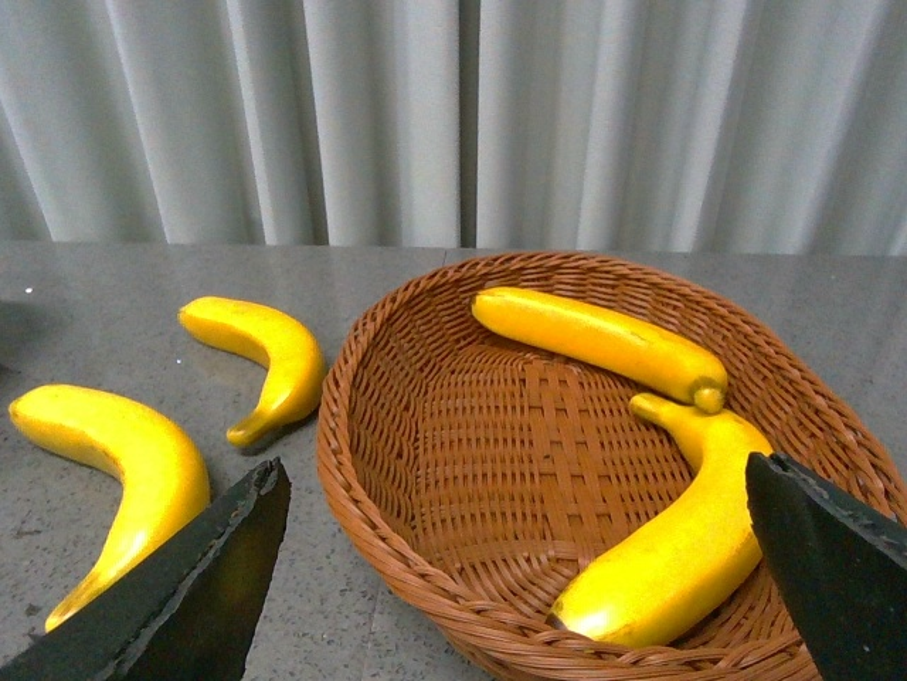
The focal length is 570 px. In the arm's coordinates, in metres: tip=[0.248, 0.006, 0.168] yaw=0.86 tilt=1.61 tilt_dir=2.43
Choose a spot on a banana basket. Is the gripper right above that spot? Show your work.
Banana basket: pixel (370, 427)
Spot straight below the gripper: below the picture
Error right in the picture ≈ -0.055 m
Error up in the picture ≈ 0.168 m
Picture right, in the arm's axes = (cos(yaw), sin(yaw)) = (cos(0.86), sin(0.86)) = (0.652, 0.758)
Picture up, in the arm's axes = (-sin(yaw), cos(yaw)) = (-0.758, 0.652)
Move = error right × picture right + error up × picture up = -0.055 × (0.652, 0.758) + 0.168 × (-0.758, 0.652) = (-0.163, 0.068) m
New position = tip + move = (0.248, 0.006) + (-0.163, 0.068) = (0.085, 0.074) m
Length of the move = √((-0.163)² + 0.068²) = 0.177 m
Lined up (within 0.02 m)? 0.177 ≥ 0.02, so no
